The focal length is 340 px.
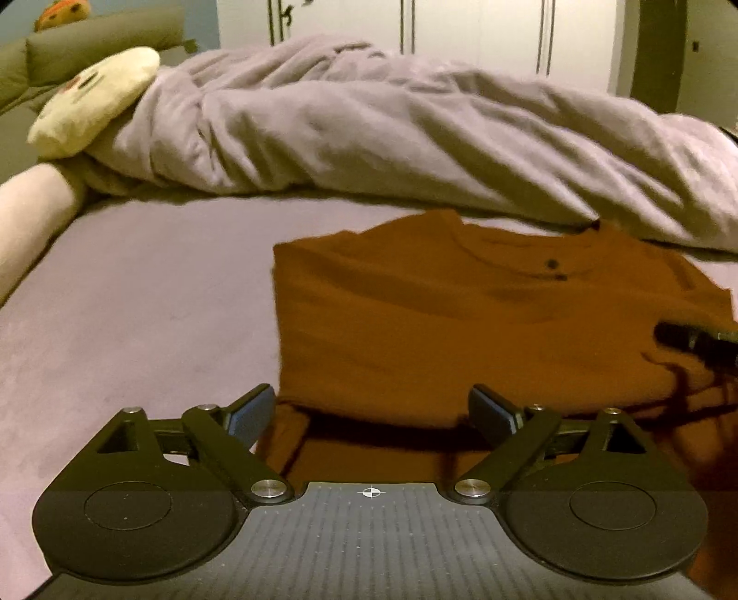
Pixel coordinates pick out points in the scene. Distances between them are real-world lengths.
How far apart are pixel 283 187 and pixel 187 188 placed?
167 mm

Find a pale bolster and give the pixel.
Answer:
(27, 221)

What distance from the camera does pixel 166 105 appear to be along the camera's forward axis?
1.217 feet

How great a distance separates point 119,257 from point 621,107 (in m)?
0.640

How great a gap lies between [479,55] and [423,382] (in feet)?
6.836

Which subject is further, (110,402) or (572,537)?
(110,402)

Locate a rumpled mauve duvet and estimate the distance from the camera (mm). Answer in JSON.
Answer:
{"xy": [415, 138], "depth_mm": 343}

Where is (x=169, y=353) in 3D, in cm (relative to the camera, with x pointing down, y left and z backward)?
(3.8, 15.3, -22.9)

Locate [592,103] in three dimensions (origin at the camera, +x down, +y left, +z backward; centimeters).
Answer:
(-24.8, -27.5, -30.7)

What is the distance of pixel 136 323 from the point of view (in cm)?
25.1

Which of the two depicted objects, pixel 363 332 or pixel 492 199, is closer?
pixel 363 332

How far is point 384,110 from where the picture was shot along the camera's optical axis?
1.146 ft

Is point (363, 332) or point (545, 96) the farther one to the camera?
point (545, 96)

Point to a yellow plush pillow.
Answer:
[92,106]

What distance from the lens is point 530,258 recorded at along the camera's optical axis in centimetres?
29.0

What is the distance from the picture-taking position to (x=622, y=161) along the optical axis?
0.309 m

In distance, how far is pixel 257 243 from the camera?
331mm

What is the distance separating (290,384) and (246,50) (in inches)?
32.03

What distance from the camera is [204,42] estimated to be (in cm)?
152.9

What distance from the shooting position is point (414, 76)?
1.442ft
